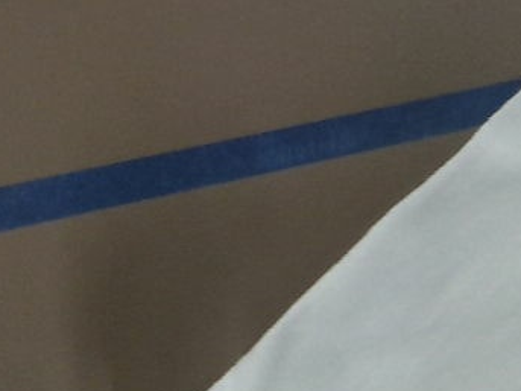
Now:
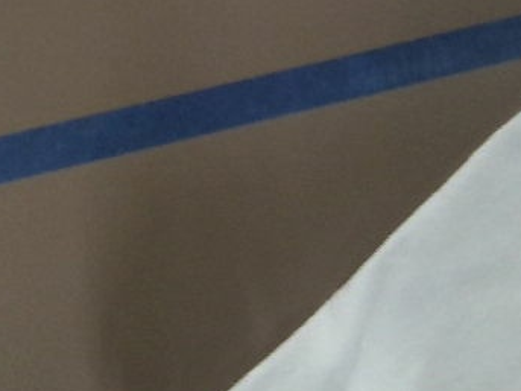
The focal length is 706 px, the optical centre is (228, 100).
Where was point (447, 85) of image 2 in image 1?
[349, 163]
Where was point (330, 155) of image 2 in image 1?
[239, 227]
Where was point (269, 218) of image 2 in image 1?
[180, 286]
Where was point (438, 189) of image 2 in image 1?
[339, 260]
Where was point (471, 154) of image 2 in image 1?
[371, 228]
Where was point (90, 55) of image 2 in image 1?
[15, 127]
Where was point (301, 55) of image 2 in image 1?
[215, 132]
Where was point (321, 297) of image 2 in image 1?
[227, 363]
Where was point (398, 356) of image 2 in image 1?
out of view
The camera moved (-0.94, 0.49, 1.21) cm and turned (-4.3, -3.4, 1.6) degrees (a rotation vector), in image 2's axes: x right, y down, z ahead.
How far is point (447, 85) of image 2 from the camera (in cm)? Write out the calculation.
In image 1: (349, 163)
Lens distortion: small
With the camera's turn undone = (349, 163) rotated by (4.3, 3.4, -1.6) degrees = (393, 106)
Shift in x = 393 − 447 = -54 px
Pixels from centre = 393 − 228 = 165 px
Depth = (focal length × move right − pixels from centre × move ahead) ÷ shift = (706 × (-0.94) − 165 × 1.21) ÷ (-54) = (-663.64 − 199.65) ÷ (-54) = -863.29 ÷ (-54) = 16.0 cm
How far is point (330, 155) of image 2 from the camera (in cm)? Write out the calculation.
In image 1: (239, 227)
Lens distortion: small
With the camera's turn undone = (239, 227) rotated by (4.3, 3.4, -1.6) degrees = (283, 172)
Shift in x = 283 − 330 = -47 px
Pixels from centre = 283 − 228 = 55 px
Depth = (focal length × move right − pixels from centre × move ahead) ÷ shift = (706 × (-0.94) − 55 × 1.21) ÷ (-47) = (-663.64 − 66.55) ÷ (-47) = -730.19 ÷ (-47) = 15.5 cm
